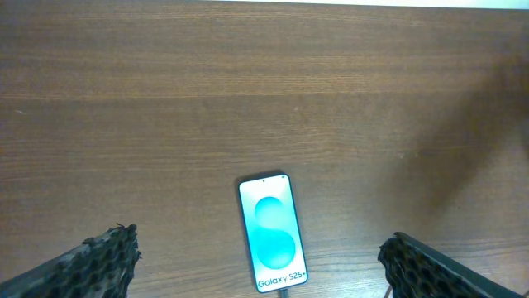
Can you tell me the distance from the gripper's fingers to the phone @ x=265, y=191, in meters? No need to be exact. Return JSON. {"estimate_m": 0.29}
